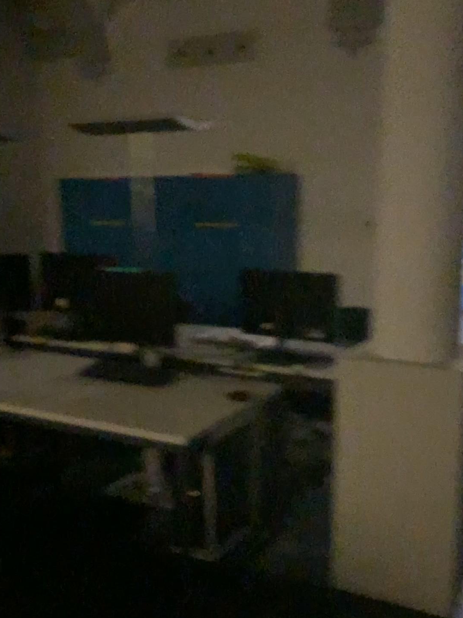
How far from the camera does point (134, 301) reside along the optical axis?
10.6 feet

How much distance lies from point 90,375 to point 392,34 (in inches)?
76.0

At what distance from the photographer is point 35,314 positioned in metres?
4.43

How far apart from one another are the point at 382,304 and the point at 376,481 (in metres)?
0.68

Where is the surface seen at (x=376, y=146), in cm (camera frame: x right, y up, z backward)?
(52, 58, -252)

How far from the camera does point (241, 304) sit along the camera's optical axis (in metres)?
3.63

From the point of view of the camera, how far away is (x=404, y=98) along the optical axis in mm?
2462

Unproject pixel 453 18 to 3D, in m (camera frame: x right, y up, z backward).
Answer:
(0.75, 0.99, -2.40)

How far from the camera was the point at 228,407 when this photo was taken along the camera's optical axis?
2.81 m

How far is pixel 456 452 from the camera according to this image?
2.48 metres

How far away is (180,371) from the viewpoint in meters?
3.36

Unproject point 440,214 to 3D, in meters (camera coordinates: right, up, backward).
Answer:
(0.75, 0.34, -2.50)

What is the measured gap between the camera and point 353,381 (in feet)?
8.44

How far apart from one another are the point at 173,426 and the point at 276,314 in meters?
1.12

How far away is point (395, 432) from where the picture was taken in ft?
8.39
